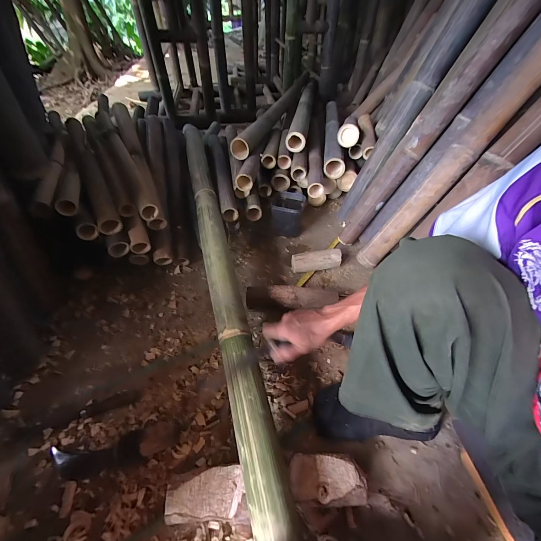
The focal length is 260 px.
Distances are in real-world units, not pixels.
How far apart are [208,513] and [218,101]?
217.5 centimetres

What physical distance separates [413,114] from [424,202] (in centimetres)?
28.4

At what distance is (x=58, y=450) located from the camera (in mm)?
510

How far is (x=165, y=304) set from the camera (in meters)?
0.753

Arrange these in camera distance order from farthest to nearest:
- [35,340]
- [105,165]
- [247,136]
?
[247,136] → [105,165] → [35,340]

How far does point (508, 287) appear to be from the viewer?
0.892 ft

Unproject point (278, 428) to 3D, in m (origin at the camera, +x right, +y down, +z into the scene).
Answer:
(0.018, 0.326, 0.547)

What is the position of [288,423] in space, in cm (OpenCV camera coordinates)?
(3.8, 31.8, 55.1)

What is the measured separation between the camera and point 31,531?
1.426 ft

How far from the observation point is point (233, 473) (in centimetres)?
45.5

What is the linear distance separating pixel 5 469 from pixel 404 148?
113.2 cm

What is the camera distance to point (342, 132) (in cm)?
91.6

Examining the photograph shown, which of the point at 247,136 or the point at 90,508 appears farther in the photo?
the point at 247,136

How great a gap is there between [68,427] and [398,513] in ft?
2.106

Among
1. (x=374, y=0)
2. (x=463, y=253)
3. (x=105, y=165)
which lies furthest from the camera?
(x=374, y=0)

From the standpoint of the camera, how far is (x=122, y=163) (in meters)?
0.809

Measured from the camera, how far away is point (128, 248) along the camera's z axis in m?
0.718

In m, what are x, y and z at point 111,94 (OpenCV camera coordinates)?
(-1.224, -1.362, 2.039)

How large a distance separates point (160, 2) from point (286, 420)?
231.0cm

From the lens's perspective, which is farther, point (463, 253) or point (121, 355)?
point (121, 355)

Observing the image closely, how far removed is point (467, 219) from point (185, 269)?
728 mm

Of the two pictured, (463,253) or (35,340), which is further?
(35,340)

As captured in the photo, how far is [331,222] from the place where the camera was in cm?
99.8
